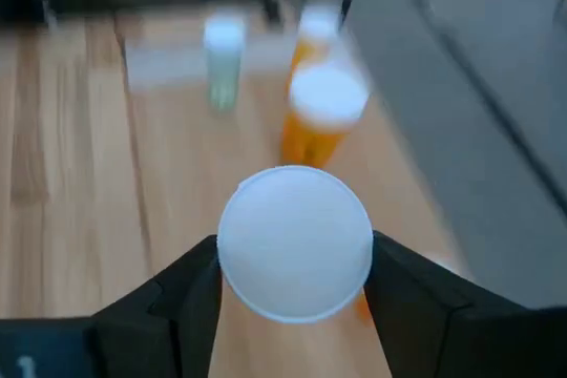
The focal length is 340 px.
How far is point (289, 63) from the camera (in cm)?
29.0
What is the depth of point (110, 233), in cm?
35.7
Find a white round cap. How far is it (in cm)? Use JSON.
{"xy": [225, 25], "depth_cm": 21.4}
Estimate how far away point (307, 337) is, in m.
0.195
